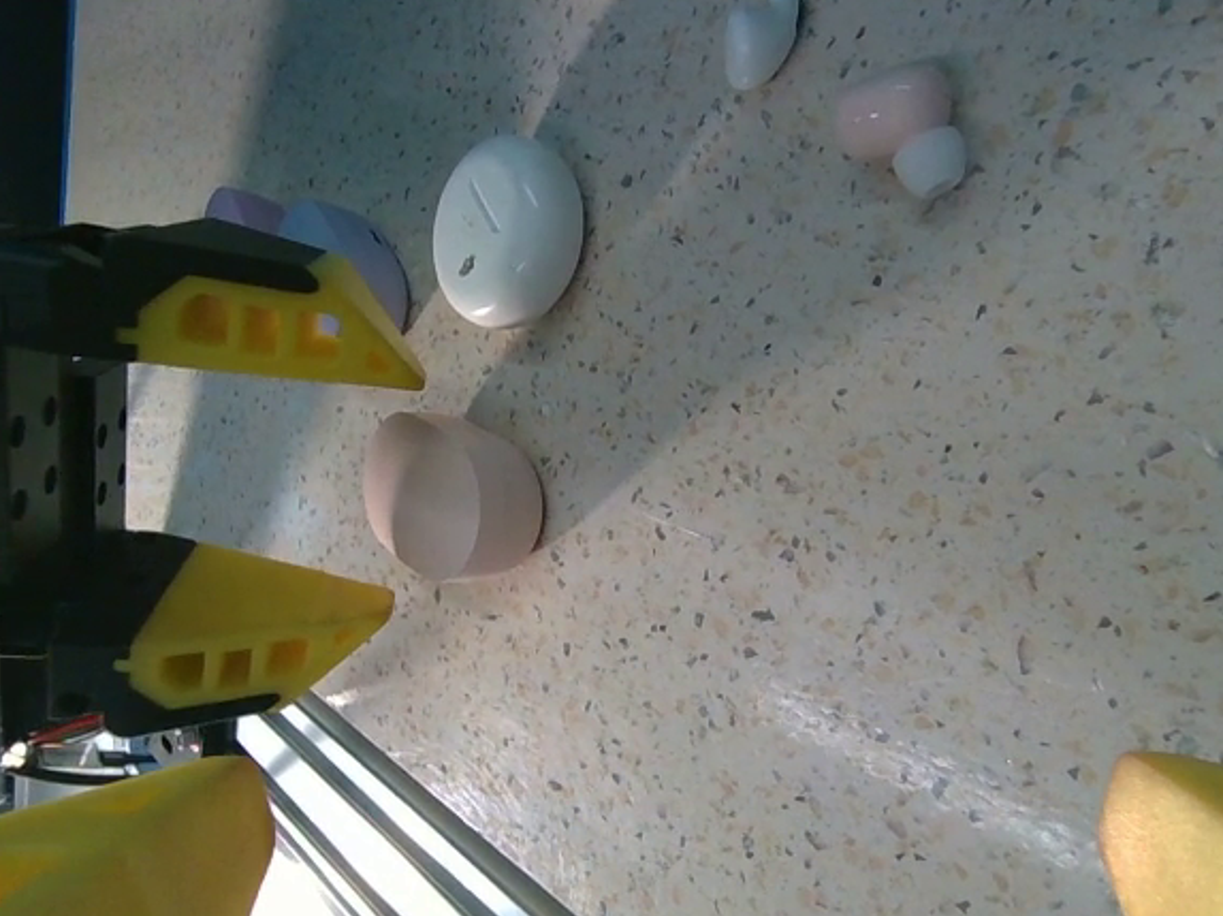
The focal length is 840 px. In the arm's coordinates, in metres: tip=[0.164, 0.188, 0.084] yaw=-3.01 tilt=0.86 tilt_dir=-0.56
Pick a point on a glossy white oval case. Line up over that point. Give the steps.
Glossy white oval case: pixel (509, 214)
Where the gripper would land: (964, 693)
Gap right in the image ≈ -0.102 m
Gap up in the image ≈ 0.106 m
Image right, in the arm's axes = (cos(yaw), sin(yaw)) = (cos(-3.01), sin(-3.01)) = (-0.991, -0.131)
Image up, in the arm's axes = (-sin(yaw), cos(yaw)) = (0.131, -0.991)
Move = gap right * image right + gap up * image up = -0.102 * (-0.991, -0.131) + 0.106 * (0.131, -0.991) = (0.115, -0.092) m
Goal = tip + move = (0.164, 0.188) + (0.115, -0.092) = (0.279, 0.096) m
Distance to move = sqrt(0.115^2 + (-0.092)^2) = 0.147 m
Lined up before moving (within 0.02 m)? 0.147 >= 0.02, so no
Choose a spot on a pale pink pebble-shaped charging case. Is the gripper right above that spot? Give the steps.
Pale pink pebble-shaped charging case: pixel (451, 492)
Where the gripper would land: (964, 693)
Gap right in the image ≈ -0.125 m
Gap up in the image ≈ 0.040 m
Image right, in the arm's axes = (cos(yaw), sin(yaw)) = (cos(-3.01), sin(-3.01)) = (-0.991, -0.131)
Image up, in the arm's axes = (-sin(yaw), cos(yaw)) = (0.131, -0.991)
Move = gap right * image right + gap up * image up = -0.125 * (-0.991, -0.131) + 0.040 * (0.131, -0.991) = (0.129, -0.023) m
Goal = tip + move = (0.164, 0.188) + (0.129, -0.023) = (0.293, 0.165) m
Distance to move = sqrt(0.129^2 + (-0.023)^2) = 0.131 m
Lined up (within 0.02 m)? 0.131 >= 0.02, so no
